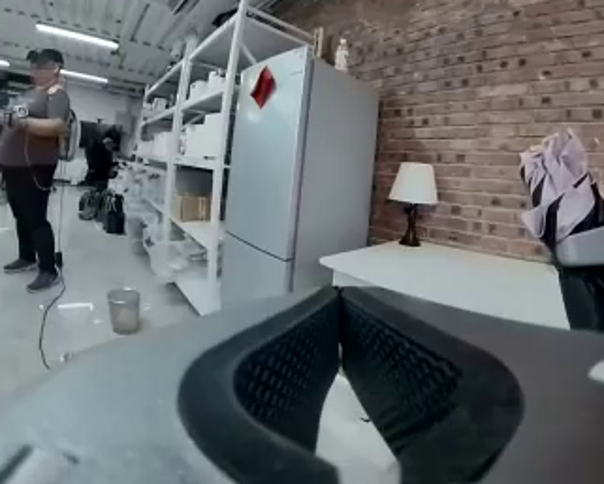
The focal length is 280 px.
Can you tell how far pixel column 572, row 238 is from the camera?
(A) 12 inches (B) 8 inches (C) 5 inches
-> B
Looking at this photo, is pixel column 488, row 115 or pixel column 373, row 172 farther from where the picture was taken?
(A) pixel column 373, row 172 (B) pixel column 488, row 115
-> A
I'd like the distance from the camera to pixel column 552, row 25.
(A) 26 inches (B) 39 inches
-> A
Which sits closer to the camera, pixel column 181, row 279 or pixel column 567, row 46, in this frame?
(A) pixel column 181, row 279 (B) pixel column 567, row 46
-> B
